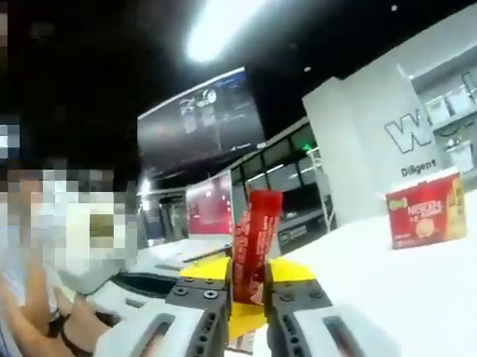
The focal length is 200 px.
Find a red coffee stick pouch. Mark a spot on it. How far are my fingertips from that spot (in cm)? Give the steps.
Where the fingertips would meet: at (264, 245), depth ≈ 12.8 cm
Red coffee stick pouch: at (254, 233), depth ≈ 10.0 cm
Ahead = object depth − fingertip depth = 10.0 − 12.8 = -2.8 cm
Right of the fingertips ≈ -0.8 cm
Down from the fingertips ≈ -1.9 cm
Straight-line distance = √(ahead² + right² + down²) = √((-2.8)² + (-0.8)² + (-1.9)²) = 3.5 cm
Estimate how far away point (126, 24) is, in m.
1.226
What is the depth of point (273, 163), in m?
4.569
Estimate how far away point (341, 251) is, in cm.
61.0
